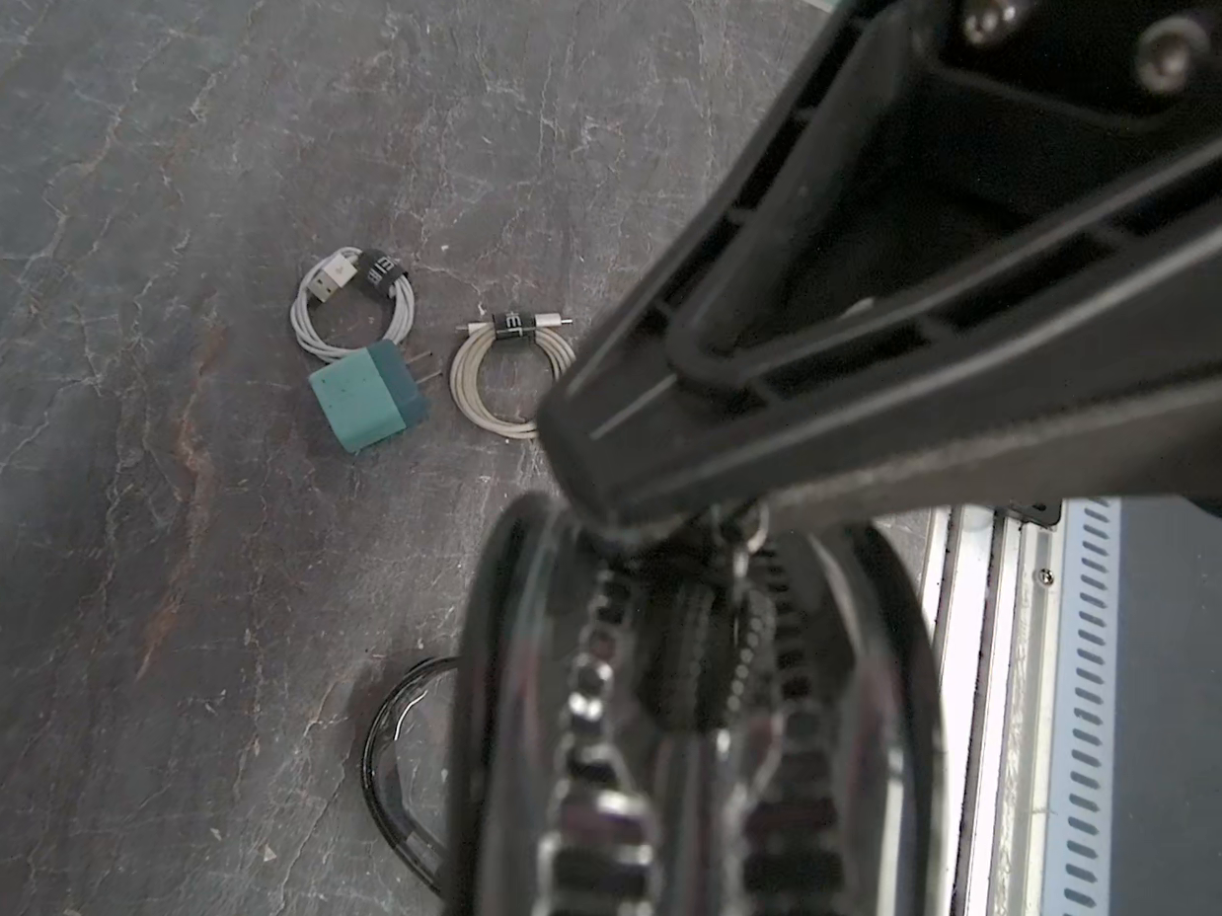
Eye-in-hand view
| real length of the teal plug adapter at (368, 395) | 6.8 cm |
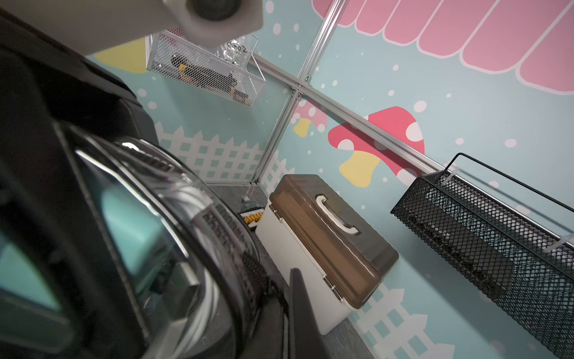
| real length of the brown lid at (351, 252) | 31.5 cm |
